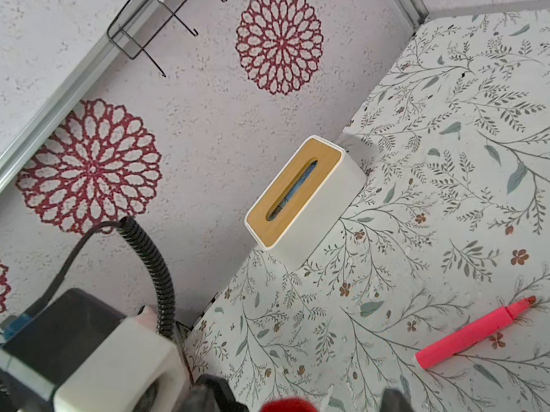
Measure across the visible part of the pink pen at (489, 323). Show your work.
Physical size ~ 11.7 cm
Opposite edges: (419, 362), (535, 299)
Size in the image = sqrt((535 - 419)**2 + (362 - 299)**2) = 132 px
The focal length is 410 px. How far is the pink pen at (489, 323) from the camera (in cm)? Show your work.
Depth = focal length * physical size / size in the image = 410 * 11.7 / 132 = 36.3 cm
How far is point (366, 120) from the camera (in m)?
0.71
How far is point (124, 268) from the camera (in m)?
0.71
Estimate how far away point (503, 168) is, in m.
0.47
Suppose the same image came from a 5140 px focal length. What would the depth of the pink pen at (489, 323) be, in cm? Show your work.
Depth = focal length * physical size / size in the image = 5140 * 11.7 / 132 = 455.6 cm
